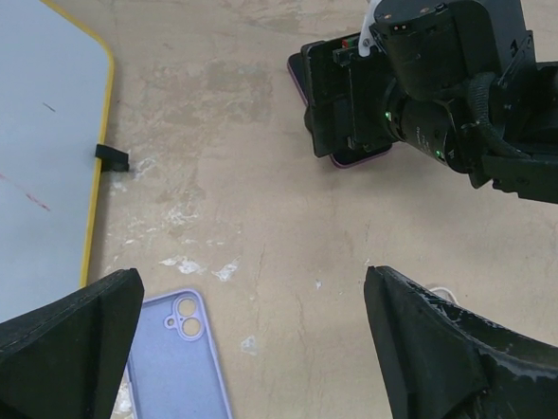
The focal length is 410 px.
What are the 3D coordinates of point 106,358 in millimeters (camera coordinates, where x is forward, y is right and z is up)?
(115, -49, -42)

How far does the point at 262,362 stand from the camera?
0.36 metres

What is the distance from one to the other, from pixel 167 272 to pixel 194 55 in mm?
247

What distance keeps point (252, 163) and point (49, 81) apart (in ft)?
0.65

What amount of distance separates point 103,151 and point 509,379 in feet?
1.23

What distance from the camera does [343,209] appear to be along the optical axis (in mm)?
416

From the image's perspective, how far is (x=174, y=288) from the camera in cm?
37.1

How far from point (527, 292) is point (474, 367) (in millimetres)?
402

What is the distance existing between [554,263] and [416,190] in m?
0.16

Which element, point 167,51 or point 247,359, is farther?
point 167,51

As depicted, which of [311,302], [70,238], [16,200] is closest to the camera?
[16,200]

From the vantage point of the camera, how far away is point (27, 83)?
1.083 ft

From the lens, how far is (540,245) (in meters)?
0.43

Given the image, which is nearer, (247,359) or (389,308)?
(389,308)

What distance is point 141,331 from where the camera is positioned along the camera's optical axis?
35.3cm

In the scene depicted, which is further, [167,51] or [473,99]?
[167,51]

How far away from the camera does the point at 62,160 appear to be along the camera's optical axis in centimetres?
34.5

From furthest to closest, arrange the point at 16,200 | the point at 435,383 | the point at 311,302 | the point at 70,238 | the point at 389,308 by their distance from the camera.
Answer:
1. the point at 311,302
2. the point at 70,238
3. the point at 16,200
4. the point at 389,308
5. the point at 435,383

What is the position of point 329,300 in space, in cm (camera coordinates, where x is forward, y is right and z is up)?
(38.4, 4.7, -8.5)

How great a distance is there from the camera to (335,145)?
0.37m

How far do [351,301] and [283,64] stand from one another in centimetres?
27.3

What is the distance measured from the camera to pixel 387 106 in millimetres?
300

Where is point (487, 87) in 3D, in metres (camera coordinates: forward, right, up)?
(0.215, 0.111, 0.064)
